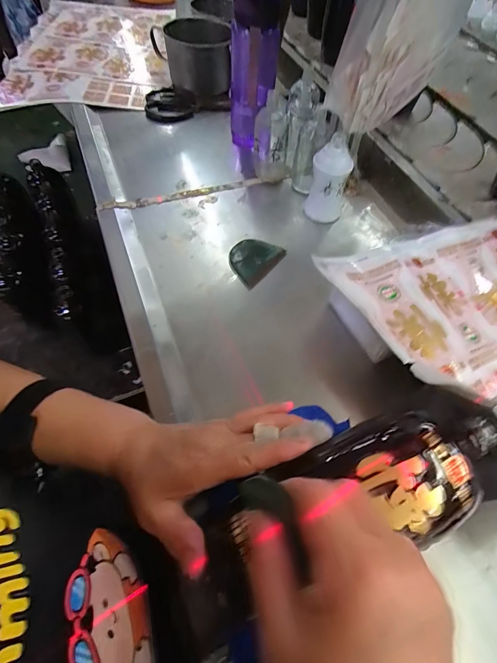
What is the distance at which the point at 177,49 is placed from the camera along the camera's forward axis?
58.8cm

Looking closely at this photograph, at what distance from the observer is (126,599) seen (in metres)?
0.256

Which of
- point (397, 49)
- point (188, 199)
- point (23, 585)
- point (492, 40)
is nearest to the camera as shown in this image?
point (23, 585)

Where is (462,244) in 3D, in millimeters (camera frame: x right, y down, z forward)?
(274, -112, 406)

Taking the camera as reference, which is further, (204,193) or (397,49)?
(204,193)

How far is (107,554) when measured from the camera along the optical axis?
10.20 inches

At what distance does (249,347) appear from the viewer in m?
0.444

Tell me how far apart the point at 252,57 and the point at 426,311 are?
43.8 centimetres

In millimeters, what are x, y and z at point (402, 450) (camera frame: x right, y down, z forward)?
(98, 75, 208)

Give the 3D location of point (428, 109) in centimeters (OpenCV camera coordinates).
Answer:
(35.4, -43.6, 62.3)

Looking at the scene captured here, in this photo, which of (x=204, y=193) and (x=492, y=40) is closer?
(x=204, y=193)

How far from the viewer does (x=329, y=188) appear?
46.7 cm

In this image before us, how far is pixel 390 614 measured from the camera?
11.3 cm

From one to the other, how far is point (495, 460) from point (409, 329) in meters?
0.140

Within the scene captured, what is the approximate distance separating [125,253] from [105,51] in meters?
0.508

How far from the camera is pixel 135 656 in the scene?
9.31 inches

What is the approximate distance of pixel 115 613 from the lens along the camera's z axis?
9.43 inches

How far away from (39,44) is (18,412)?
0.799 m

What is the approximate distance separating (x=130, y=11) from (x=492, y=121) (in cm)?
82.0

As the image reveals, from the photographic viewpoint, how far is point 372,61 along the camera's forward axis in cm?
35.5

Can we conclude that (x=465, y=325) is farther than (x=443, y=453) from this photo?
Yes

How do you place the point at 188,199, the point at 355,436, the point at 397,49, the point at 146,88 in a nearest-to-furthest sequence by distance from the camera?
the point at 355,436, the point at 397,49, the point at 188,199, the point at 146,88
